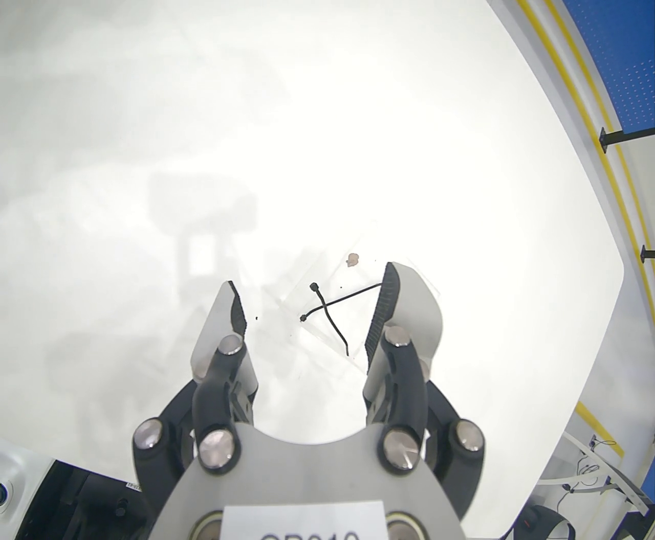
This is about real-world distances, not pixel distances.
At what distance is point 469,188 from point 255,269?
260mm

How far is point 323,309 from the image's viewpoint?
0.222 m

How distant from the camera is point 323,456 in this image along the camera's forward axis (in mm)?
57

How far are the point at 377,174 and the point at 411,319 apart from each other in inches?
7.29

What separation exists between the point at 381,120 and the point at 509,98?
223mm

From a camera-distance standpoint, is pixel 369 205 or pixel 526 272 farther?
pixel 526 272

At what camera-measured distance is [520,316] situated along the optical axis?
1.129 ft

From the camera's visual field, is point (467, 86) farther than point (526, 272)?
No

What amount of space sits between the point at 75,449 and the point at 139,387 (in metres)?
0.059

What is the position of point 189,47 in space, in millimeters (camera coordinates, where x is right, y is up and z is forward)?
(-93, 148, 172)

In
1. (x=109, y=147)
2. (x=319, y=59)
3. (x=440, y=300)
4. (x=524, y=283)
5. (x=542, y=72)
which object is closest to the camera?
(x=109, y=147)

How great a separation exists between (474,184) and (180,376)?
0.350 m

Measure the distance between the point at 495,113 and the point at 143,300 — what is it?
42.4 cm

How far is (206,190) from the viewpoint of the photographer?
182 mm

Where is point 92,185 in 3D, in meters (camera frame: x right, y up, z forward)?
(-0.145, 0.044, 0.155)

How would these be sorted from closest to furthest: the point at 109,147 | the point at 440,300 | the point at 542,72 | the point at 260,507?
the point at 260,507
the point at 109,147
the point at 440,300
the point at 542,72

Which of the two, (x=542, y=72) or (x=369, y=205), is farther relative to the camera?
(x=542, y=72)

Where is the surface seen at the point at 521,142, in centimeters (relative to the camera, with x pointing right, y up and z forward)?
(27.5, 15.5, 33.2)

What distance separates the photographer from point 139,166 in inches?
6.48

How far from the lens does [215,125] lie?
18.2 centimetres

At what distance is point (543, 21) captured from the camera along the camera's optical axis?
2.583ft

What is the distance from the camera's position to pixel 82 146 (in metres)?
0.151

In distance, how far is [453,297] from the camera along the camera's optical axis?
0.941ft
